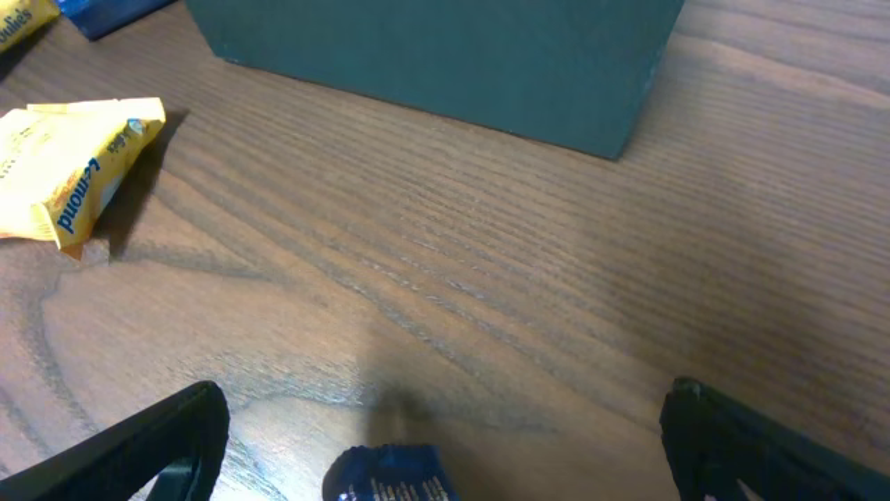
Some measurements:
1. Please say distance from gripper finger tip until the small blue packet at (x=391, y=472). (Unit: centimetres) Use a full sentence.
The distance separating the small blue packet at (x=391, y=472) from the fingertips is 3.7 centimetres.
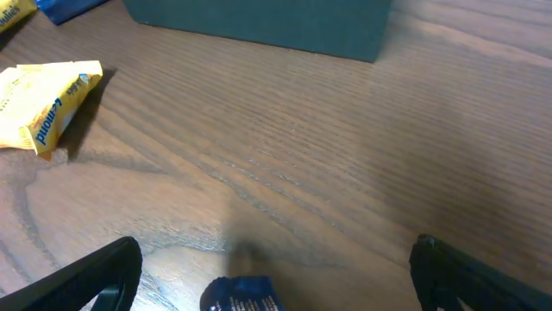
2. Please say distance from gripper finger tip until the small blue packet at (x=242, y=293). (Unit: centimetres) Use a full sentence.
The distance separating the small blue packet at (x=242, y=293) from the fingertips is 3.7 centimetres.
